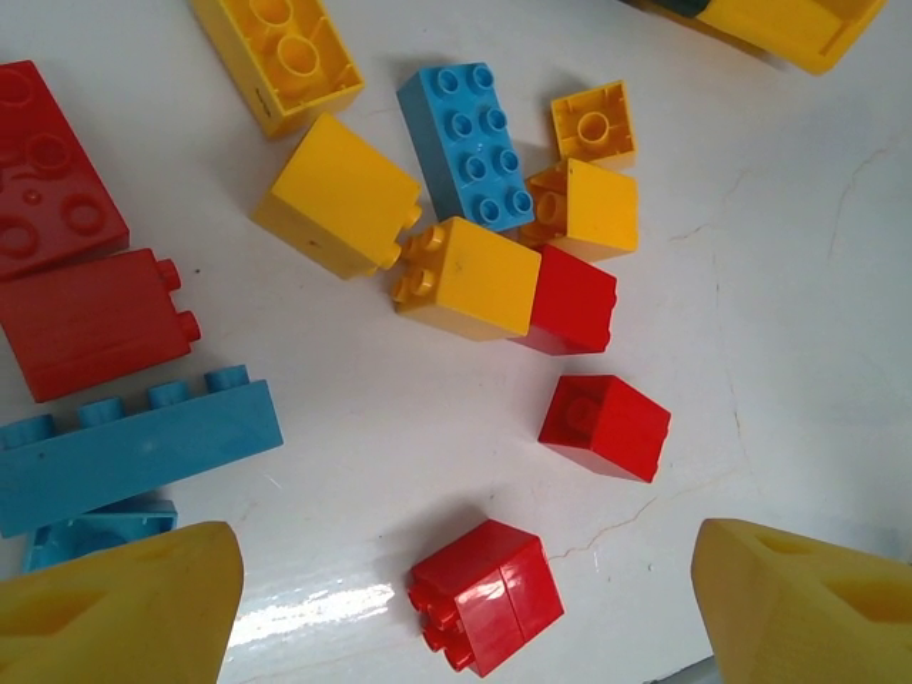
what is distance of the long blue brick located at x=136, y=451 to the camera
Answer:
about 13.6 cm
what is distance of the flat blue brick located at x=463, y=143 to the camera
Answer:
about 20.6 cm
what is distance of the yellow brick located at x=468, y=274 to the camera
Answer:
about 18.9 cm
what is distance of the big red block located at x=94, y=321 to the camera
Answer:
about 14.6 cm
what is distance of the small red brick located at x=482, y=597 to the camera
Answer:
about 18.4 cm
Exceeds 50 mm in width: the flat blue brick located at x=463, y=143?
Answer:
no
